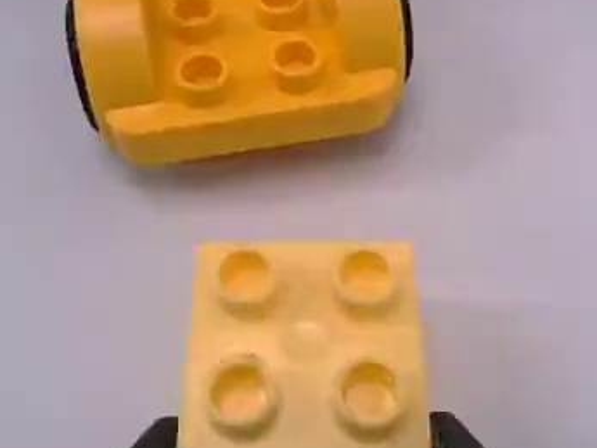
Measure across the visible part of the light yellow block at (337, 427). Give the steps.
True span ≈ 3.1 cm
Opposite edges: (180, 427), (428, 427)
Span in pixels = 428 - 180 = 248 px
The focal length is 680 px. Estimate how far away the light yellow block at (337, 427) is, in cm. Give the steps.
Depth = focal length * true span / span in pixels = 680 * 3.1 / 248 = 8.5 cm
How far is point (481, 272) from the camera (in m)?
0.119
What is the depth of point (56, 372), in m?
0.111
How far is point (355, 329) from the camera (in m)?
0.093
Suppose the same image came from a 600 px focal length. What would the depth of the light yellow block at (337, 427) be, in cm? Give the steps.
Depth = focal length * true span / span in pixels = 600 * 3.1 / 248 = 7.5 cm
